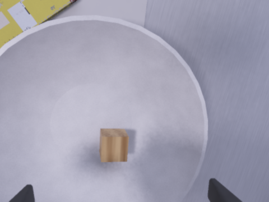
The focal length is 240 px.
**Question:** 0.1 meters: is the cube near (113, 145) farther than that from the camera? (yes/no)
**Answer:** Yes

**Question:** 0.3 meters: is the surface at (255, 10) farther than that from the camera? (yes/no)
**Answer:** No

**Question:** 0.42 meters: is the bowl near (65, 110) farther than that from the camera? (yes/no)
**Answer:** No

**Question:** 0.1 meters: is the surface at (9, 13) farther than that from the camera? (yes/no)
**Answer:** Yes

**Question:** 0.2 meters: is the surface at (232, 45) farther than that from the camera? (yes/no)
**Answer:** Yes

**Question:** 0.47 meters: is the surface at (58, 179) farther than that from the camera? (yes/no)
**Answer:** No

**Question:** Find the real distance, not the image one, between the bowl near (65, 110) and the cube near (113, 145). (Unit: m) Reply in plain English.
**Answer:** The Euclidean distance from the bowl near (65, 110) to the cube near (113, 145) measures 0.05 meters.

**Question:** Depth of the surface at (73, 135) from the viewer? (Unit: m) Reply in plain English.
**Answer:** The surface at (73, 135) lies at roughly 0.22 meters from the camera.

